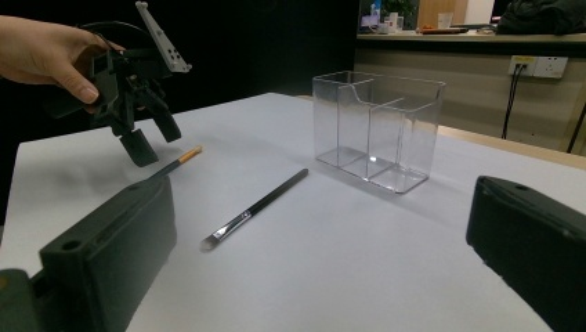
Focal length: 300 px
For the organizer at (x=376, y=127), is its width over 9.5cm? Yep
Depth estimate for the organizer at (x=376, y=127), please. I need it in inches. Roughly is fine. Approx. 11in
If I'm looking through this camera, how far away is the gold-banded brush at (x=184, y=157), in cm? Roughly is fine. Approx. 39cm
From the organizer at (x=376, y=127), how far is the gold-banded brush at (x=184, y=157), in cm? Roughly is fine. Approx. 24cm
